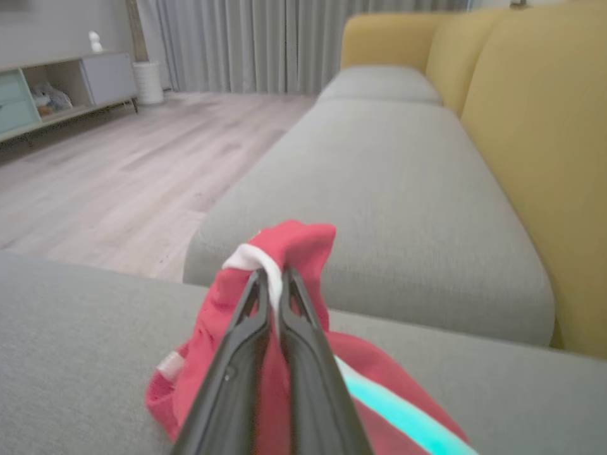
measured depth of the surface at (95, 112) (feet): 9.0
measured depth of the yellow backrest near (573, 157) (feet): 1.8
measured depth of the surface at (84, 288) (feet): 1.1
measured depth of the surface at (303, 90) (feet): 11.1
measured depth of the surface at (378, 45) (feet): 7.7
